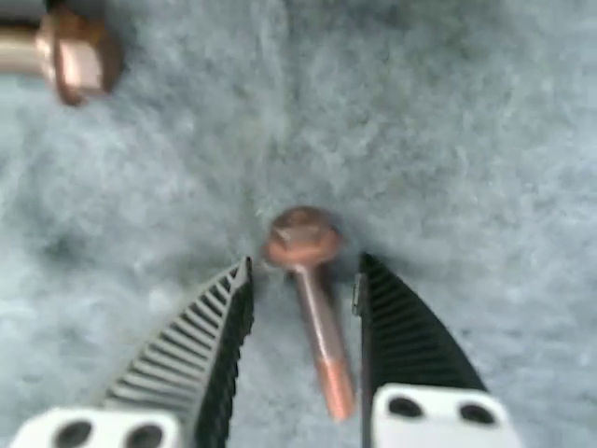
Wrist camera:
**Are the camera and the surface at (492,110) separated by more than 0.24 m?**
no

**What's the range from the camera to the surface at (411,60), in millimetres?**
about 100 mm

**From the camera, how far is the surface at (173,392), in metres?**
about 0.081 m

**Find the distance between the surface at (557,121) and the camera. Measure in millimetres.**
about 104 mm

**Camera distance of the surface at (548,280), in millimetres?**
about 120 mm

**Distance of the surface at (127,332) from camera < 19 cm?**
yes

